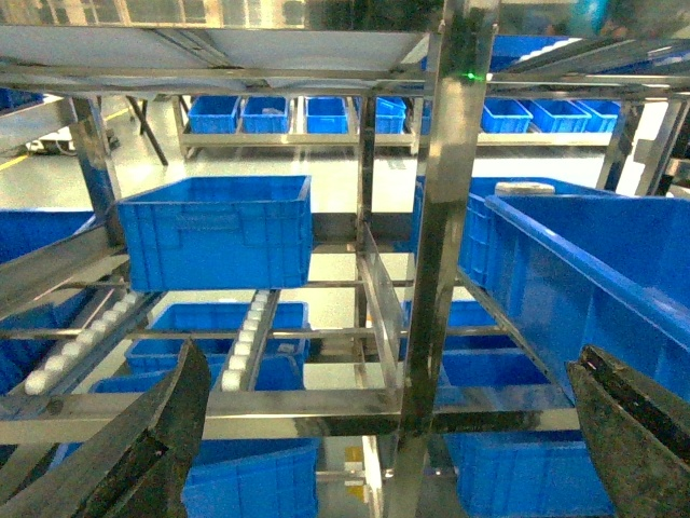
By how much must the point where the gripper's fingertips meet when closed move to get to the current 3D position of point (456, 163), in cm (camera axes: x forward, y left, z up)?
(24.3, -6.9, 10.4)

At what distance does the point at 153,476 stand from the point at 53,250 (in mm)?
1016

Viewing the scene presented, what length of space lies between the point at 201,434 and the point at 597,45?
0.446m

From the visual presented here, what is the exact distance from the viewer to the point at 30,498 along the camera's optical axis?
2.50 inches

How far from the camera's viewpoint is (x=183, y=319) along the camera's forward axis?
1318 mm

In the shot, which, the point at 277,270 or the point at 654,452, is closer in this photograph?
the point at 654,452

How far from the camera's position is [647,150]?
46.06 inches

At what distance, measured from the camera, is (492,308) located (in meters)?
0.732

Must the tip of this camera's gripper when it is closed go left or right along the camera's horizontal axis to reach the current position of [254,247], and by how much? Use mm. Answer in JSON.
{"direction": "left", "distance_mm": 187}

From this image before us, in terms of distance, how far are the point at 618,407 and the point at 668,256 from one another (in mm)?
841

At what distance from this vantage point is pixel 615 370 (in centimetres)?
8.6

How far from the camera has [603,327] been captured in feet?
1.370

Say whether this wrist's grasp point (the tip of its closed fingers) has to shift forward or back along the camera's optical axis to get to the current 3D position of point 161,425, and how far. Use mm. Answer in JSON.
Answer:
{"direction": "back", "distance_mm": 22}

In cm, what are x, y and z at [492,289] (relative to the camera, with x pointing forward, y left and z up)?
(73.4, -22.6, -3.8)

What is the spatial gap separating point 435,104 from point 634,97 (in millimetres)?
781

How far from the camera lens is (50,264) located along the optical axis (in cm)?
87.8

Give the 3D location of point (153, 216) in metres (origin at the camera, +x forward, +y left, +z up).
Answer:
(0.721, 0.340, 0.085)

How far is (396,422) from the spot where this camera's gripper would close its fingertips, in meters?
0.419

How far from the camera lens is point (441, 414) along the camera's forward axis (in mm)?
486

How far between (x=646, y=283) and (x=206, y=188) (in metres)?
0.995

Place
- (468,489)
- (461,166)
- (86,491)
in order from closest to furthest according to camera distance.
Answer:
(86,491) → (461,166) → (468,489)

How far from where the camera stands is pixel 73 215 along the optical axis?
3.882 ft

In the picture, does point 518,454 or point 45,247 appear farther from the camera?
point 45,247

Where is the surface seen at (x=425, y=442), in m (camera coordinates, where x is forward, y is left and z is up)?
(0.509, -0.079, -0.207)

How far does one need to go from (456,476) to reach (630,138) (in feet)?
3.023

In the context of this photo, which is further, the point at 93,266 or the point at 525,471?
the point at 93,266

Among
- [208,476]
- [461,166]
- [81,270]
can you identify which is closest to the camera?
[461,166]
